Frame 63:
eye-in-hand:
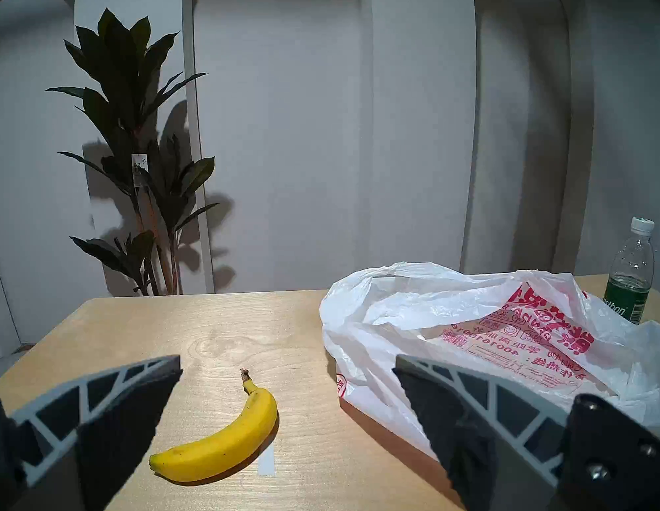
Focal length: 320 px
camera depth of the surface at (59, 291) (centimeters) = 156.3
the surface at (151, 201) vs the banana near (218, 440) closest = banana near (218, 440)
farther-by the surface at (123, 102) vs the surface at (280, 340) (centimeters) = 56.9
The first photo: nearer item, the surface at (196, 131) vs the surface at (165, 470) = surface at (165, 470)
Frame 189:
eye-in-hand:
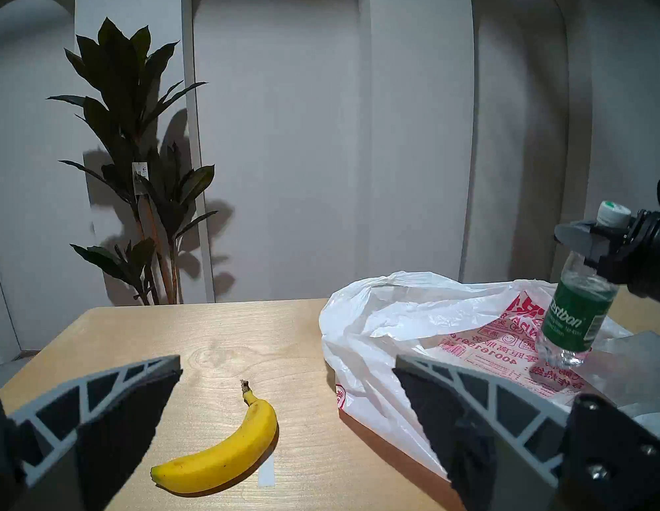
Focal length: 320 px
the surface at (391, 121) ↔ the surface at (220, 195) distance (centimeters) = 89.8
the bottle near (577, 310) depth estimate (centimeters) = 31.1
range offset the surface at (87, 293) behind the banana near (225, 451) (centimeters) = 134.1
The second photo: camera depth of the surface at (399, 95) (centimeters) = 144.7
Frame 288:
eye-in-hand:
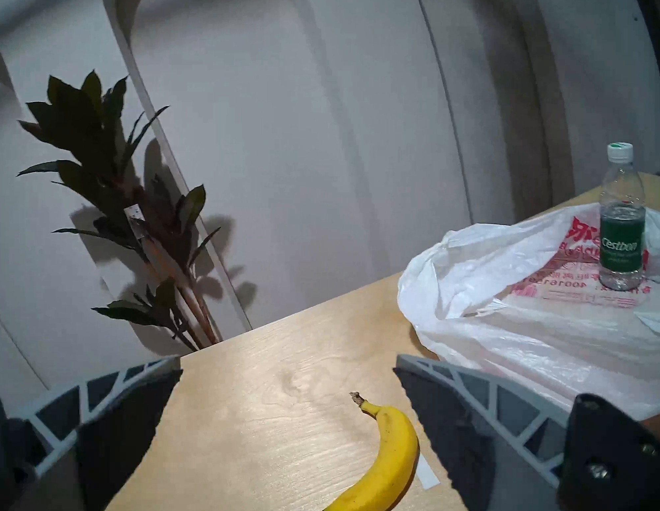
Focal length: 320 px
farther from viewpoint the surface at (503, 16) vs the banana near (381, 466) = surface at (503, 16)
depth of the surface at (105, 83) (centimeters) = 112.1
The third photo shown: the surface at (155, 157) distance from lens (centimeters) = 124.7
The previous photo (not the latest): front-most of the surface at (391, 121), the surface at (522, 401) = surface at (522, 401)
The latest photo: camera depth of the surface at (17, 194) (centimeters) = 125.9
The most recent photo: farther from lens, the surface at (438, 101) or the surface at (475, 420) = surface at (438, 101)
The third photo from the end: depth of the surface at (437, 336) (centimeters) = 45.3
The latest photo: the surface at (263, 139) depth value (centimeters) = 153.8
